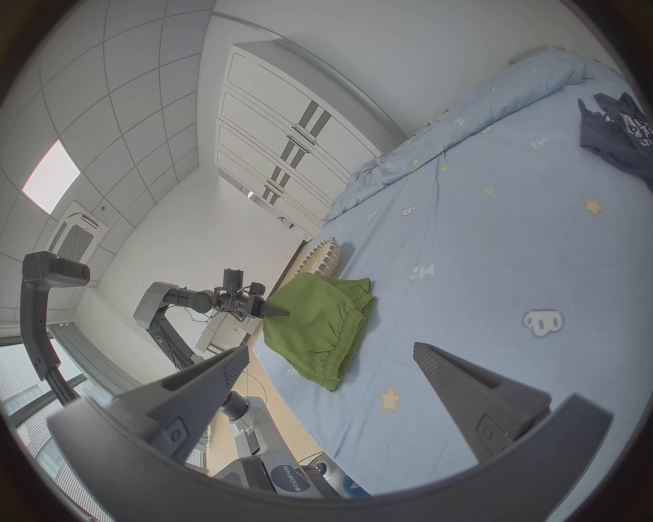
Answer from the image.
[request] quick check: point (x=321, y=186) or point (x=335, y=294) closer to cam?
[reply] point (x=335, y=294)
[request] Point (x=300, y=409) is how far from the camera, in inches? Just the number.
[reply] 13.1
[request] the camera and point (x=470, y=338) less than 20 inches apart?
[reply] Yep
[request] What's the distance from my viewpoint to point (x=430, y=333), in inches? Just the number.
[reply] 9.4
[request] Measure how far point (x=300, y=409) and point (x=335, y=294) are from each other. Report lengths in inches. Just the number.
[reply] 11.3
[request] Given point (x=298, y=188) and point (x=249, y=199), return the one closer to the camera.
[reply] point (x=298, y=188)
